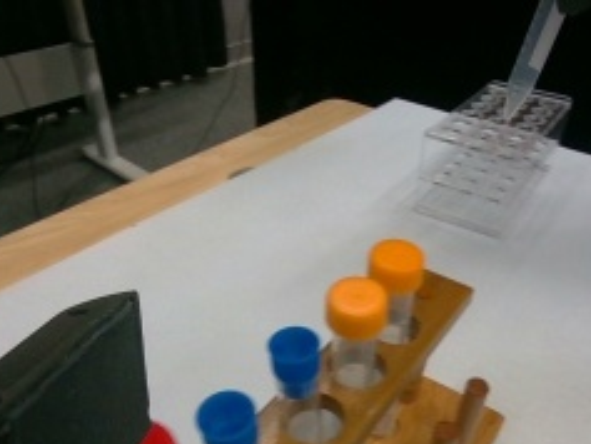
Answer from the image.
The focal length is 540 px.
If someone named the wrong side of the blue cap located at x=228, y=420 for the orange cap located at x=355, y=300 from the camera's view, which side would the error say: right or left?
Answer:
left
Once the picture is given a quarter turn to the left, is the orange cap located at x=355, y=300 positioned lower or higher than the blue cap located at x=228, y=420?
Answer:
higher
